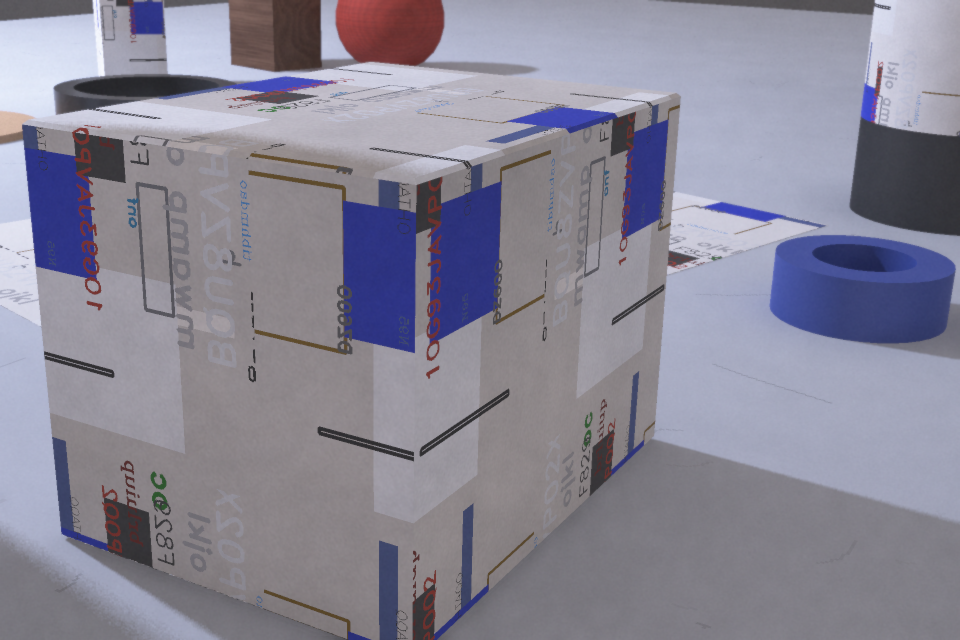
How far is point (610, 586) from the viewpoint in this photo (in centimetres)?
23.1

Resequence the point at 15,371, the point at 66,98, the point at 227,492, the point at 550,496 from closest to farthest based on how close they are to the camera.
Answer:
1. the point at 227,492
2. the point at 550,496
3. the point at 15,371
4. the point at 66,98

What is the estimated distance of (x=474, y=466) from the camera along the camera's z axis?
212 millimetres

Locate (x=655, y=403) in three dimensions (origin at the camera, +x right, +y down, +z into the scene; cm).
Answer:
(4.2, 2.0, 29.2)

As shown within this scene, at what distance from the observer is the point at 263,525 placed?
8.41 inches

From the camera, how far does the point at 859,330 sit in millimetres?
365

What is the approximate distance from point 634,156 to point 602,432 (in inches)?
2.36

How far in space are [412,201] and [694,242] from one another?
0.305m

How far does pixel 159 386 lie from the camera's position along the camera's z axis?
0.712 feet

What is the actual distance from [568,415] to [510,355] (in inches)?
1.33

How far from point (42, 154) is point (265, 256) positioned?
0.167ft

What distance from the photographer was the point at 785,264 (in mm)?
379

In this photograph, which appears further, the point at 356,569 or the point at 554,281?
the point at 554,281

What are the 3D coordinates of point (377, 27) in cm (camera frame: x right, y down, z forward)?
(-7.4, -21.0, 87.4)

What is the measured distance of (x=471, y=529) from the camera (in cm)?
21.6

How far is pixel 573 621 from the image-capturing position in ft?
0.720

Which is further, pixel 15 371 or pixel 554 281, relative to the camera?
pixel 15 371

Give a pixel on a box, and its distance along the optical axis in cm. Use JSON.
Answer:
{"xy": [350, 328], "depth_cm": 19.2}
